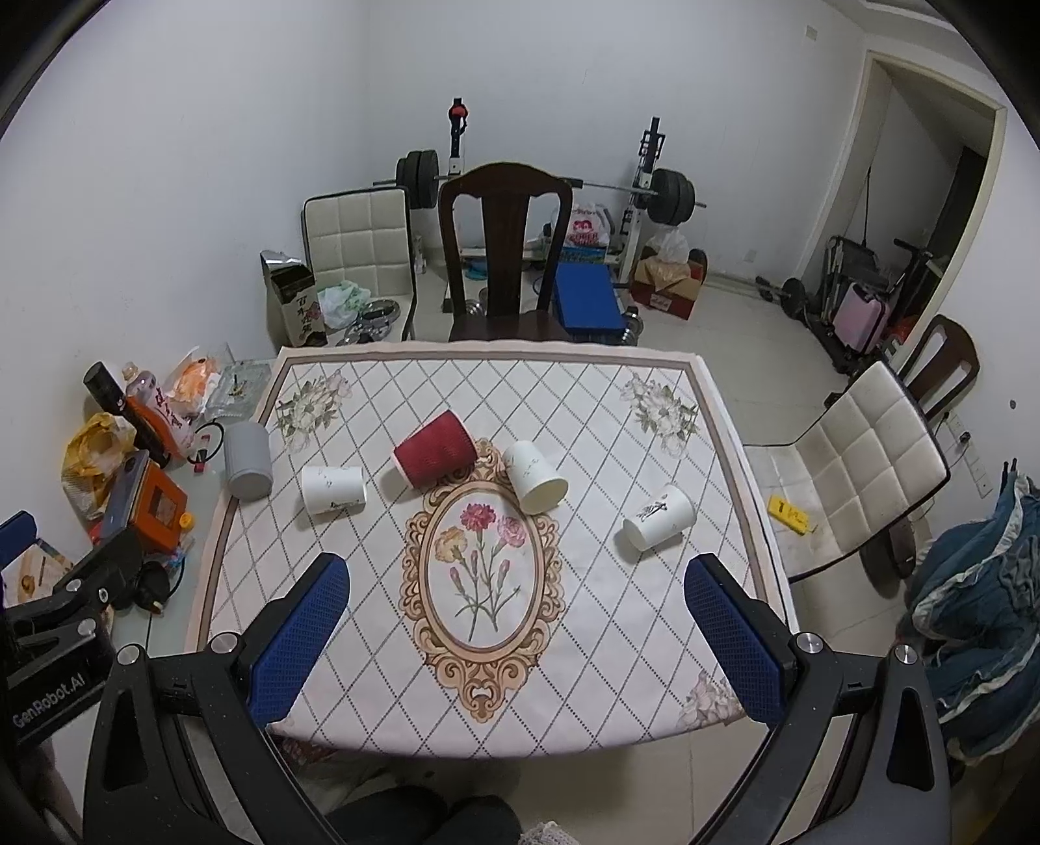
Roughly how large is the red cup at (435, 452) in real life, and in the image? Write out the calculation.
Real span ~ 10.8 cm
Opposite edges: (401, 474), (467, 432)
Apparent span = sqrt((467 - 401)**2 + (474 - 432)**2) = 78 px
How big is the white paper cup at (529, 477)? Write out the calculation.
Real span ~ 10.5 cm
Opposite edges: (506, 450), (554, 506)
Apparent span = sqrt((554 - 506)**2 + (506 - 450)**2) = 74 px
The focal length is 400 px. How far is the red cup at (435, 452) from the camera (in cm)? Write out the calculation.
Distance = focal length * real span / apparent span = 400 * 10.8 / 78 = 55.4 cm
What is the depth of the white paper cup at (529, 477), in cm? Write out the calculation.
Distance = focal length * real span / apparent span = 400 * 10.5 / 74 = 56.8 cm
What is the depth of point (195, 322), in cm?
70.1
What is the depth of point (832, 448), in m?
0.90
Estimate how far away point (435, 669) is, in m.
0.43
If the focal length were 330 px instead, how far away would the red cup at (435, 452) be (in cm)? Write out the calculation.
Distance = focal length * real span / apparent span = 330 * 10.8 / 78 = 45.7 cm
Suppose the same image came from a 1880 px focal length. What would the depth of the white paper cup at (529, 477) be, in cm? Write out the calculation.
Distance = focal length * real span / apparent span = 1880 * 10.5 / 74 = 266.8 cm
